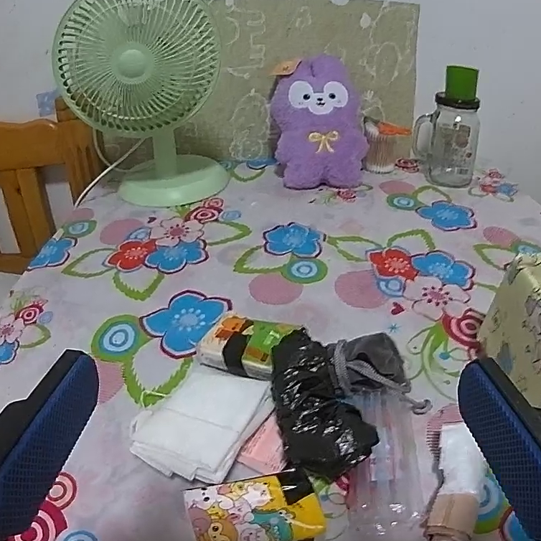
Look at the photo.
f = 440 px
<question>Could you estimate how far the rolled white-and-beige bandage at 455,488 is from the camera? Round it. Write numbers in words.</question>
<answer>twenty-one centimetres</answer>
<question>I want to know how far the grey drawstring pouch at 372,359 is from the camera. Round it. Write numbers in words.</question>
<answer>twenty-eight centimetres</answer>
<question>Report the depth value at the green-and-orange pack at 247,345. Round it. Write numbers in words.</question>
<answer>thirty-two centimetres</answer>
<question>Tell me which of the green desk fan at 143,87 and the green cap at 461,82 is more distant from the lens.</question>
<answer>the green cap</answer>
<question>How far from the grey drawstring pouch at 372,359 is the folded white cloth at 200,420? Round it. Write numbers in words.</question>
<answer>twelve centimetres</answer>
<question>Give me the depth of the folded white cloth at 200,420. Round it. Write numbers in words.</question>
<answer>twenty-six centimetres</answer>
